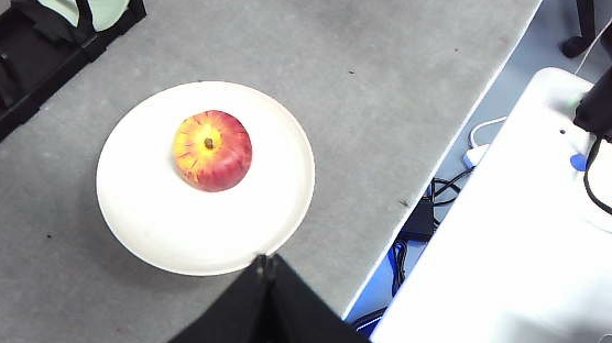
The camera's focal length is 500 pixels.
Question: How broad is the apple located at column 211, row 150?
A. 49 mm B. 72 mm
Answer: B

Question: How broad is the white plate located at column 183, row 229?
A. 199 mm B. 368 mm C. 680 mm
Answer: A

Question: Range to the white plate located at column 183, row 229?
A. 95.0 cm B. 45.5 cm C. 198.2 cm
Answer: B

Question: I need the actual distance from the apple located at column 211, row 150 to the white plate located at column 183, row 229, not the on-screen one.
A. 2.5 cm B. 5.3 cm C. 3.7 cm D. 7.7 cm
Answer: D

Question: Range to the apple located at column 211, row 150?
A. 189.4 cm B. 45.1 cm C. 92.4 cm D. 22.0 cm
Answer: B

